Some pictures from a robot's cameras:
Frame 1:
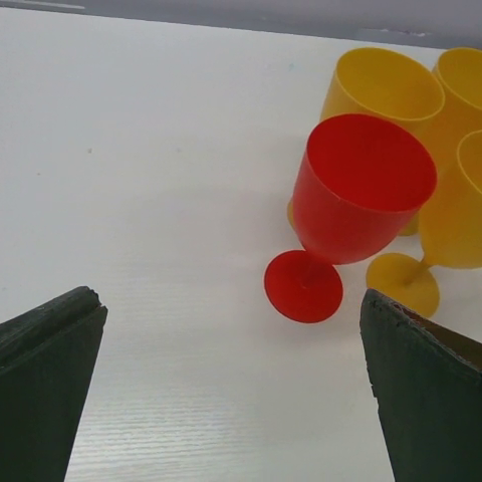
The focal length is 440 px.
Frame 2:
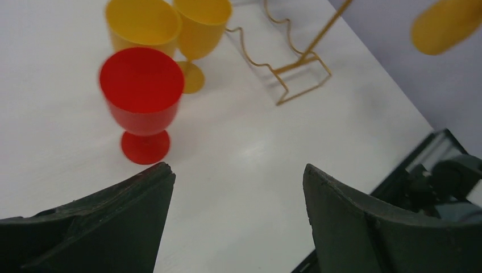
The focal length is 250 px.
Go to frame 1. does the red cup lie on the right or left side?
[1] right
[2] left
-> 1
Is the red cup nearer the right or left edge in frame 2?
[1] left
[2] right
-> 1
